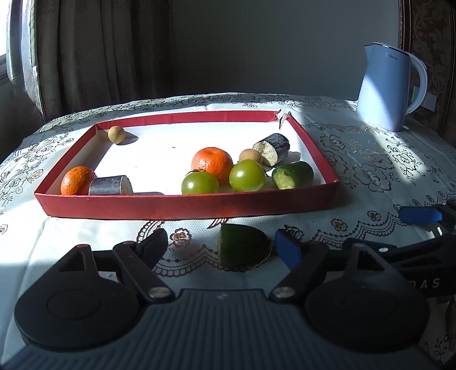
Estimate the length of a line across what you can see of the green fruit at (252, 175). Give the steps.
Real size: about 3.5 cm
Endpoints: (229, 175), (265, 175)
Apparent size = 265 - 229 = 36 px
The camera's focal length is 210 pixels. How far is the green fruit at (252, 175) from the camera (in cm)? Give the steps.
Distance = focal length * real size / apparent size = 210 * 3.5 / 36 = 20.4 cm
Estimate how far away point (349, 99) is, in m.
1.12
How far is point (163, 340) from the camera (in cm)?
4.0
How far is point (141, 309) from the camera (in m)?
0.05
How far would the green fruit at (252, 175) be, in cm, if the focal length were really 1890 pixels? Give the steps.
Distance = focal length * real size / apparent size = 1890 * 3.5 / 36 = 183.8 cm
